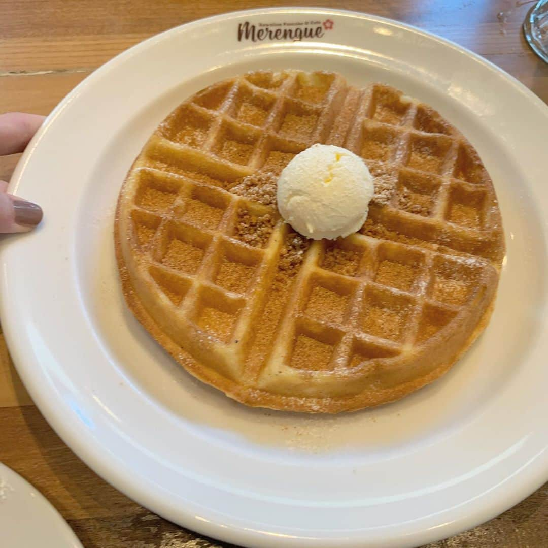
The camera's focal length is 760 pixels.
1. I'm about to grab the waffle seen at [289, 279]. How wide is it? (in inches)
Around 7.2 inches.
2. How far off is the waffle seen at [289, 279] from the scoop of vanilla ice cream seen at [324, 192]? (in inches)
Around 1.8 inches.
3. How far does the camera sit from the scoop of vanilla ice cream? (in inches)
Around 13.4 inches.
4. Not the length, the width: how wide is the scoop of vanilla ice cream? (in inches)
Around 1.8 inches.
